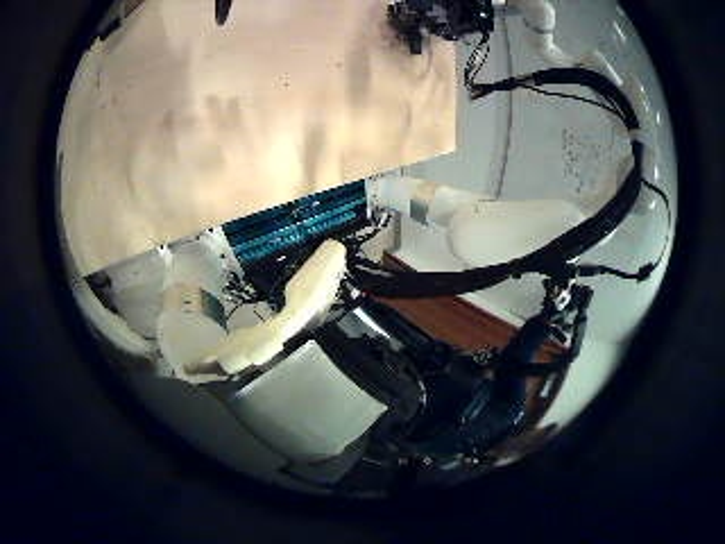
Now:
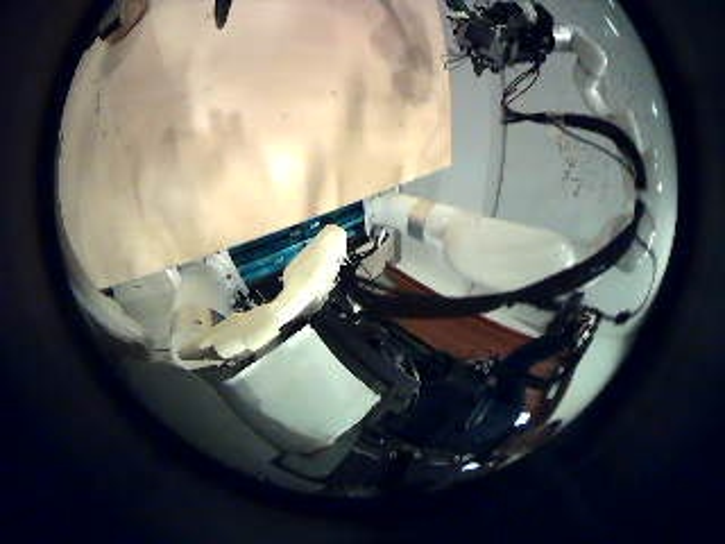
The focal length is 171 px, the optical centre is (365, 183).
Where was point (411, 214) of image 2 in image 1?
[413, 196]
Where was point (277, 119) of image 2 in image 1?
[275, 99]
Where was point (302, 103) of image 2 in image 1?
[300, 82]
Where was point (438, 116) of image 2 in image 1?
[440, 97]
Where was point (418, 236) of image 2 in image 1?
[420, 219]
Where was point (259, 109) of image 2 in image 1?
[256, 90]
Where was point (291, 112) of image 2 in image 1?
[288, 92]
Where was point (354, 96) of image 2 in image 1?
[353, 75]
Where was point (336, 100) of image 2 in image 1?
[336, 78]
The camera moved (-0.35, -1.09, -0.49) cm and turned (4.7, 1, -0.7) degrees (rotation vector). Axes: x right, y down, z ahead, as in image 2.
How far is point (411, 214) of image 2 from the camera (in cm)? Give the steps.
In image 1: (413, 196)
Lens distortion: small
Without the rotation = (413, 196) rotated by (-4.7, -1, 0.7) degrees = (410, 211)
Parallax in y = 211 - 214 = -3 px, too small to triangulate
Depth ≈ 37.8 cm
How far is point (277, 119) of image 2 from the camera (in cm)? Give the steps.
In image 1: (275, 99)
Lens distortion: too large to triangulate
Depth ≈ 23.4 cm
